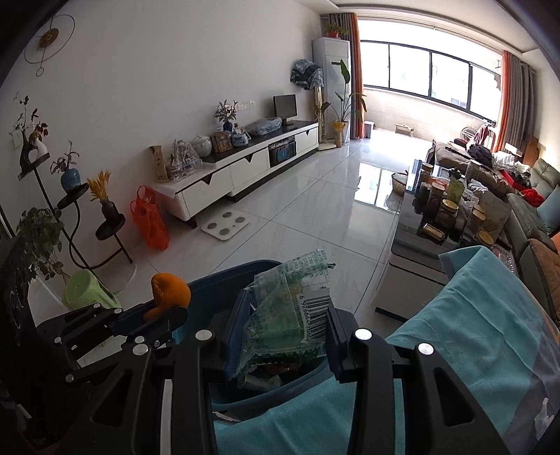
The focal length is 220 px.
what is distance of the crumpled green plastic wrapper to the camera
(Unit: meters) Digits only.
0.10
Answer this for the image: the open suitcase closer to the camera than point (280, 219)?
not in frame
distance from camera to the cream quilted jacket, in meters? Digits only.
not in the image
